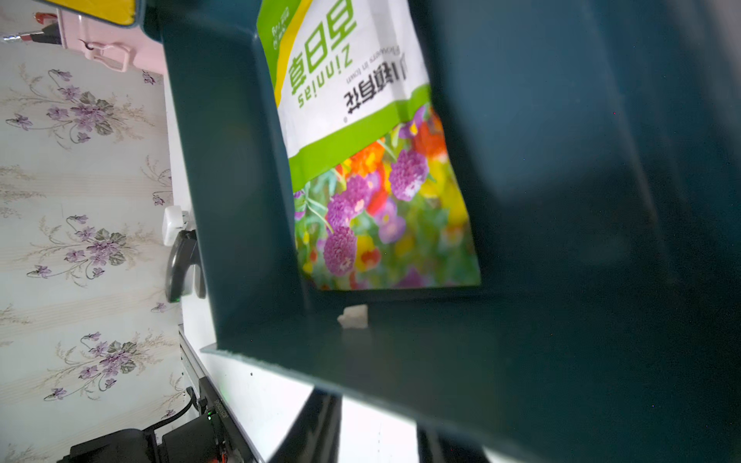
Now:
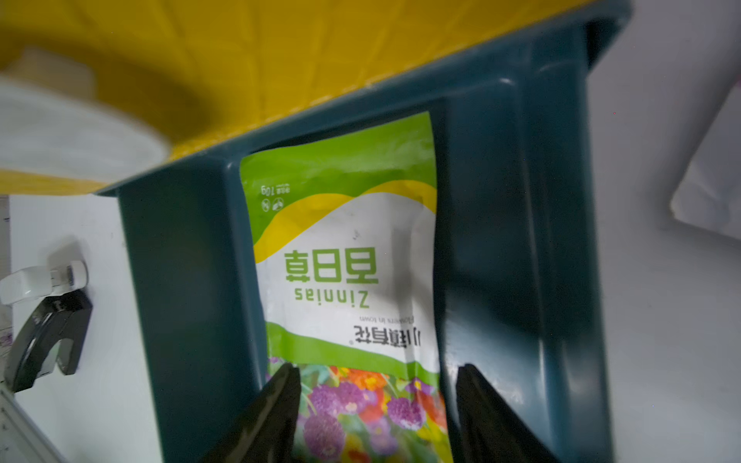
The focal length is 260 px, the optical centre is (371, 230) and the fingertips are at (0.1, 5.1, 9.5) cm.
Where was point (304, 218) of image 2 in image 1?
[298, 22]
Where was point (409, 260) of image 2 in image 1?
out of view
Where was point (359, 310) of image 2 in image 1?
[345, 72]
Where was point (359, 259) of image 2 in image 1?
[338, 14]
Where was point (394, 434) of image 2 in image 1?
[401, 213]
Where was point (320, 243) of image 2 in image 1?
[309, 30]
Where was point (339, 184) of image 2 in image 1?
out of view
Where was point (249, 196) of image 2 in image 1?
[266, 47]
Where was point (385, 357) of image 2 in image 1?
[376, 112]
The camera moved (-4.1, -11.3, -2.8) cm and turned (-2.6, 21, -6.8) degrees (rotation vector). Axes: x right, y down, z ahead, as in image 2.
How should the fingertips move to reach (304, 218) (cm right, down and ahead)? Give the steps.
Match in image 1: (298, 22)
Lens distortion: small
Without the rotation = (298, 22) rotated by (2.6, -21, 6.8) degrees = (206, -54)
Disparity in y = -54 − 218 = -272 px
Pixels from centre = -54 − 230 = -284 px
Depth = (focal length × move down − pixels from centre × move ahead) ÷ disparity = (260 × (-11.3) − (-284) × (-2.8)) ÷ (-272) = (-2938 − 795.2) ÷ (-272) = -3733.2 ÷ (-272) = 13.7 cm
Right of the camera = (x − centre x) × depth ÷ focal length = (304 − 371) × 13.7 ÷ 260 = -3.5 cm
Down from the camera = (y − centre y) × depth ÷ focal length = (218 − 230) × 13.7 ÷ 260 = -0.6 cm
From the fingertips = (right, down, depth) − fingertips = (-3.5, -0.6, 13.7) − (0.1, 5.1, 9.5) = (-3.6, -5.7, 4.2) cm
Between the fingers? no
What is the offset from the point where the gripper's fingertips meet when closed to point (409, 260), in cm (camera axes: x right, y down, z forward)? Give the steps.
Match in image 1: out of view, so can't triangulate
Depth by eye ≈ 12.1 cm
Right of the camera = (x − centre x) × depth ÷ focal length = (409 − 371) × 12.1 ÷ 260 = 1.8 cm
Down from the camera = (y − centre y) × depth ÷ focal length = (260 − 230) × 12.1 ÷ 260 = 1.4 cm
From the fingertips = (right, down, depth) − fingertips = (1.8, 1.4, 12.1) − (0.1, 5.1, 9.5) = (1.7, -3.7, 2.6) cm
Between the fingers? no
